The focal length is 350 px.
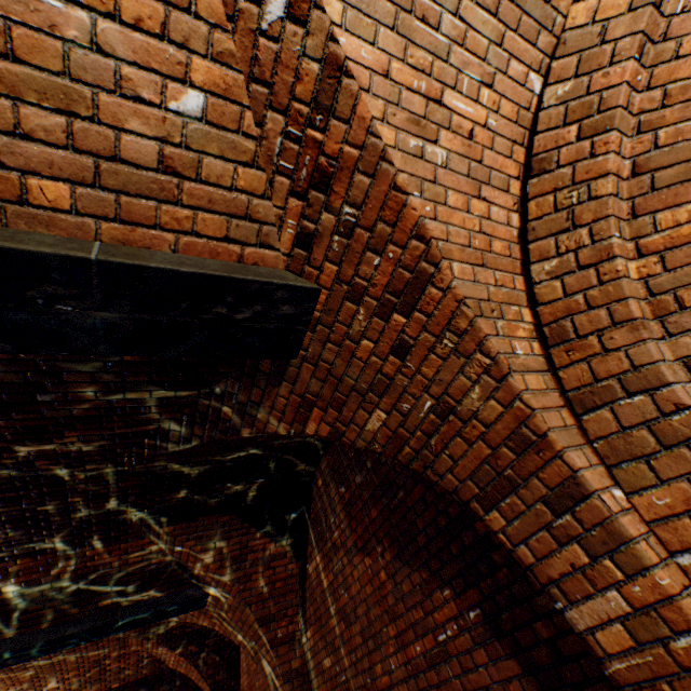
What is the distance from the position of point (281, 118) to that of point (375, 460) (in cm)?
281

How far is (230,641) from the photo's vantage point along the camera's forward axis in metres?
7.35

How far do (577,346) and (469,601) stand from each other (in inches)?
72.2

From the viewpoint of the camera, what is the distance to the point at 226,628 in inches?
205

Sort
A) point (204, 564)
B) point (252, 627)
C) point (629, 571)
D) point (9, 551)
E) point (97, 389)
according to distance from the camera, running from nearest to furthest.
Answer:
point (629, 571) < point (97, 389) < point (9, 551) < point (204, 564) < point (252, 627)

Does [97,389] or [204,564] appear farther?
[204,564]

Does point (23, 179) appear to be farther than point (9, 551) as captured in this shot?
No

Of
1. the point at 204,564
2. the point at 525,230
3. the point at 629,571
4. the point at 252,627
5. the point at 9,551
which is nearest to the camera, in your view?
the point at 629,571

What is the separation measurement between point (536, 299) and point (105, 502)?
4.12 metres

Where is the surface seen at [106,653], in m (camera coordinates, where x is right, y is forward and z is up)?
(-4.42, 6.38, -5.69)

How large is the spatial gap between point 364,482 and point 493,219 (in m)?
2.66

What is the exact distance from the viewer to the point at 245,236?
1.80m

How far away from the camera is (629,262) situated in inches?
62.1

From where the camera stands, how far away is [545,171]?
5.93ft

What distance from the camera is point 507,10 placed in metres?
1.70

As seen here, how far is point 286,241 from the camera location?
1.88 metres

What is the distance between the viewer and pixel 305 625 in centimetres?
457

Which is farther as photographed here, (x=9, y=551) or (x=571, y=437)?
(x=9, y=551)

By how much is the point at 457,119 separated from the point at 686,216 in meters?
1.08

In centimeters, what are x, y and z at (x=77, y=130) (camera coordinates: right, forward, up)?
(-105, 136, 85)

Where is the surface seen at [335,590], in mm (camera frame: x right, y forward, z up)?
(-115, 3889, -2752)

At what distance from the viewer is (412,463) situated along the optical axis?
7.02ft

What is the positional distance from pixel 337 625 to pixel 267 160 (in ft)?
14.9
